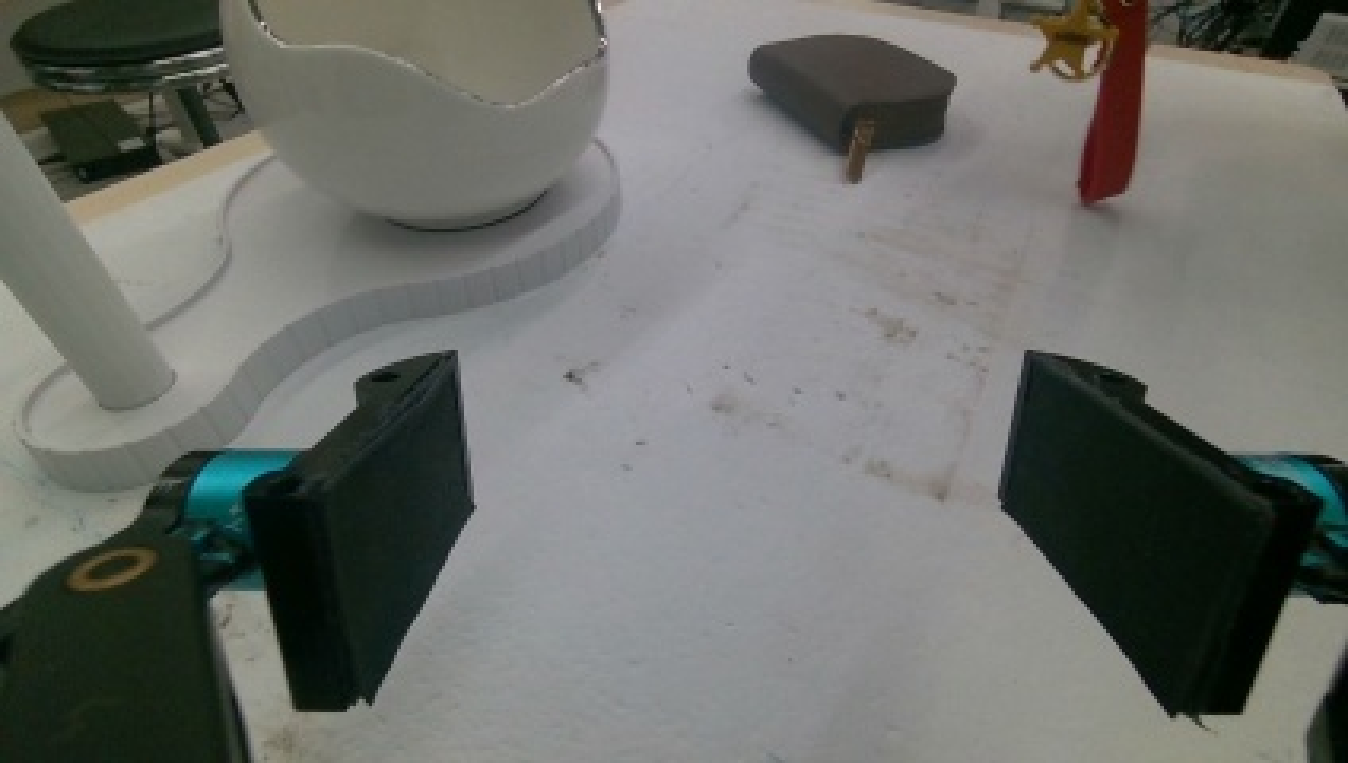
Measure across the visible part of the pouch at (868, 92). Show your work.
True size ≈ 10.6 cm
Endpoints: (761, 92), (952, 92)
Apparent size = 952 − 761 = 191 px
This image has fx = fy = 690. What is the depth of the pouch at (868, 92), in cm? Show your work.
Depth = focal length × true size / apparent size = 690 × 10.6 / 191 = 38.3 cm
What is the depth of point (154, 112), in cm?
188.9
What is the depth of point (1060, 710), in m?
0.150
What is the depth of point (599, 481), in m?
0.197
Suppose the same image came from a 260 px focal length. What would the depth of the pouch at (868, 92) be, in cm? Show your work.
Depth = focal length × true size / apparent size = 260 × 10.6 / 191 = 14.4 cm
